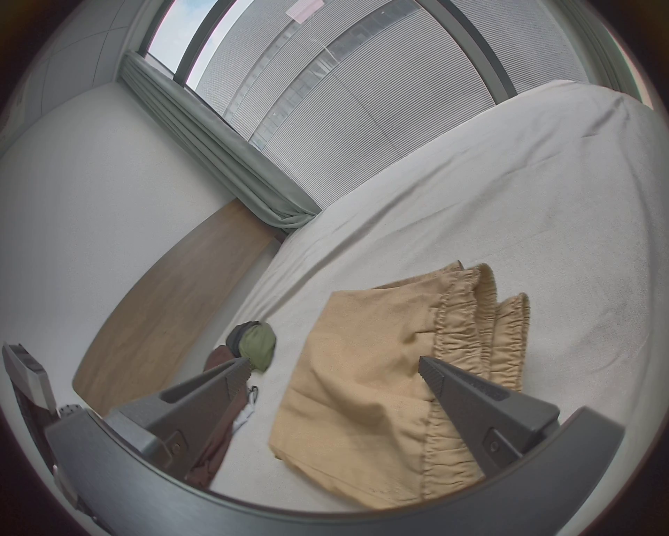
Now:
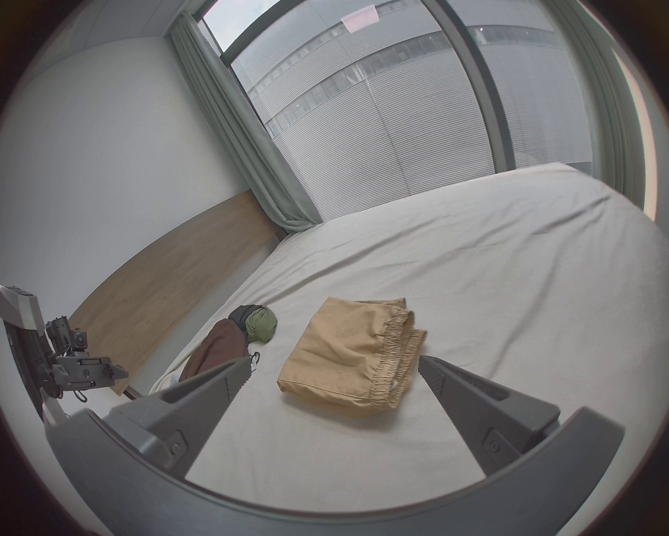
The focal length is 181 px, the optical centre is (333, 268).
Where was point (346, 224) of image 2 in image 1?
[347, 203]
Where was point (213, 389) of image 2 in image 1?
on the gripper
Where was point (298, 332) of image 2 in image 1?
[300, 352]
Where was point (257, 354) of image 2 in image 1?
[255, 389]
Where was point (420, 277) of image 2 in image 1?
[468, 225]
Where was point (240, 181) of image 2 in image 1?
[224, 192]
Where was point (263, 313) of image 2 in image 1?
[257, 331]
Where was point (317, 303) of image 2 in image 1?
[322, 304]
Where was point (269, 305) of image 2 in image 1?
[268, 318]
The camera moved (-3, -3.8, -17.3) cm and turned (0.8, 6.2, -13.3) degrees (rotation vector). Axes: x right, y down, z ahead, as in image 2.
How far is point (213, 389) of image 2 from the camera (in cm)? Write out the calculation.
Match in image 1: it moves with the camera, so can't triangulate
Depth ≈ 5.5 cm
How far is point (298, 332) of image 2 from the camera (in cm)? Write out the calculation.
Match in image 1: (300, 352)
Lens distortion: small
With the camera's turn undone = (300, 352) rotated by (-0.8, -6.2, 13.3) degrees = (259, 345)
Parallax in x = 259 - 298 = -39 px
Pixels from centre = 259 - 333 = -74 px
Depth = (focal length × move right - pixels from centre × move ahead) / parallax = (181 × (-3) - (-74) × (-17.3)) / (-39) = (-543 - 1280.2) / (-39) = -1823.2 / (-39) = 46.7 cm
